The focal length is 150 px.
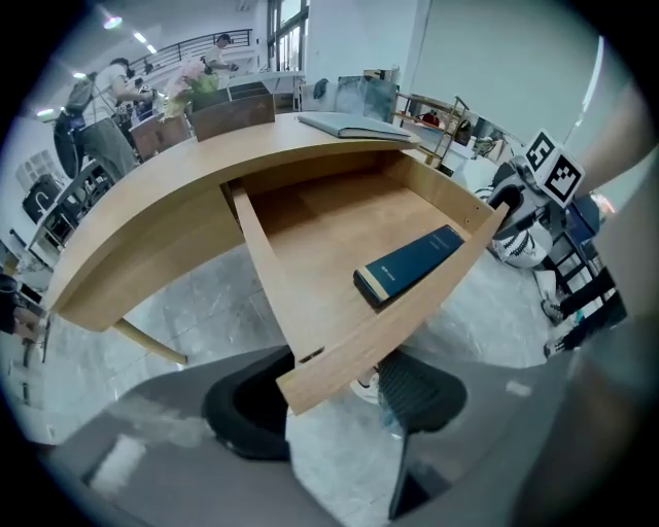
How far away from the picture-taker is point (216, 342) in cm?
41.3

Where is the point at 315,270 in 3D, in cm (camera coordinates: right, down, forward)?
(-1.9, 0.2, 16.9)

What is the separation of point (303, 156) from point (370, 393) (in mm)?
503

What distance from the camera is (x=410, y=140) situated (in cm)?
23.4

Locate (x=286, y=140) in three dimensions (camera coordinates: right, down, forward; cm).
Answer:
(-6.1, -16.9, 16.8)

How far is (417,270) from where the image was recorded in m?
0.15

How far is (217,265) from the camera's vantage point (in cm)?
56.9

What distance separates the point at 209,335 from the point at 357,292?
55.7 centimetres

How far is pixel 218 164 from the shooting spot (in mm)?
127

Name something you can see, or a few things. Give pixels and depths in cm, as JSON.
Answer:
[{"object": "book", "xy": [412, 266], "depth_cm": 14.9}]

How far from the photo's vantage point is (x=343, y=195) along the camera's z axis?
0.832ft

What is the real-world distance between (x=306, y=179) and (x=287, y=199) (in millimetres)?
72

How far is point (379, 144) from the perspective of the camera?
7.84 inches

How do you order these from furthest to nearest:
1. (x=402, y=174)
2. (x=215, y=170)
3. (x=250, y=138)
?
1. (x=402, y=174)
2. (x=250, y=138)
3. (x=215, y=170)

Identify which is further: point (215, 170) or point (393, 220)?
point (393, 220)

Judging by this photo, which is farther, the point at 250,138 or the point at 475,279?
the point at 475,279

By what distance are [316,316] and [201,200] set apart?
19.4 centimetres

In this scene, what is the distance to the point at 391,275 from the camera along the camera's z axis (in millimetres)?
142
